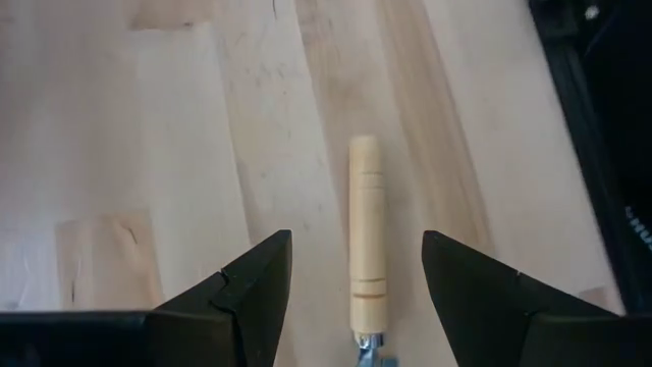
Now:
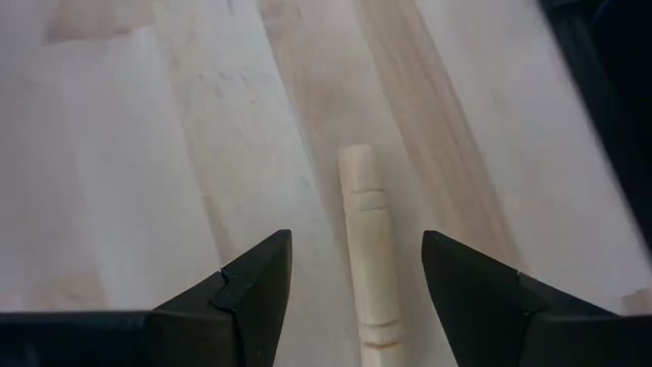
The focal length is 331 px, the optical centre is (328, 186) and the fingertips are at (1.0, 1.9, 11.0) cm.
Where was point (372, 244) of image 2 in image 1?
[369, 214]
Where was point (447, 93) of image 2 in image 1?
[447, 98]
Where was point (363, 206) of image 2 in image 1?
[364, 185]
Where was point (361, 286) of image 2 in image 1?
[356, 248]
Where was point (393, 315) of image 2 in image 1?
[380, 274]
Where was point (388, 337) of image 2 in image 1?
[373, 290]
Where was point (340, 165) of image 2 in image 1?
[350, 150]
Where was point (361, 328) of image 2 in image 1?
[352, 283]
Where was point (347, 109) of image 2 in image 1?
[361, 104]
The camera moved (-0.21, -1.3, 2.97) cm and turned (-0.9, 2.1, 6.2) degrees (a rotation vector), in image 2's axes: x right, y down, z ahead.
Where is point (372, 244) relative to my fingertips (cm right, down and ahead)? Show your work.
In image 1: (369, 214)
Lens distortion: small
Without the rotation = (369, 214) rotated by (0.9, -2.1, -6.2) degrees = (359, 205)
Disparity in y = 205 - 244 = -39 px
Pixels from centre = 205 - 186 = 19 px
Depth = (focal length * move down - pixels from centre * move ahead) / disparity = (331 * (-1.3) - 19 * 2.97) / (-39) = (-430.3 - 56.43) / (-39) = -486.73 / (-39) = 12.5 cm
Right of the camera = (x - centre x) * depth / focal length = (372 - 328) * 12.5 / 331 = 1.7 cm
Down from the camera = (y - centre y) * depth / focal length = (244 - 186) * 12.5 / 331 = 2.2 cm
From the fingertips = (right, down, depth) - fingertips = (1.7, 2.2, 12.5) - (1.0, 1.9, 11.0) = (0.7, 0.3, 1.5) cm
Is that point where the fingertips would close? maybe
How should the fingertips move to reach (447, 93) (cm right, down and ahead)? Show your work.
In image 1: (447, 98)
Lens distortion: small
Without the rotation = (447, 98) rotated by (0.9, -2.1, -6.2) degrees = (424, 82)
Disparity in x = 424 - 447 = -23 px
Pixels from centre = 424 - 328 = 96 px
Depth = (focal length * move right - pixels from centre * move ahead) / disparity = (331 * (-0.21) - 96 * 2.97) / (-23) = (-69.51 - 285.12) / (-23) = -354.63 / (-23) = 15.4 cm
Right of the camera = (x - centre x) * depth / focal length = (447 - 328) * 15.4 / 331 = 5.5 cm
Down from the camera = (y - centre y) * depth / focal length = (93 - 186) * 15.4 / 331 = -4.3 cm
From the fingertips = (right, down, depth) - fingertips = (5.5, -4.3, 15.4) - (1.0, 1.9, 11.0) = (4.5, -6.2, 4.4) cm
Is that point where the fingertips would close? no
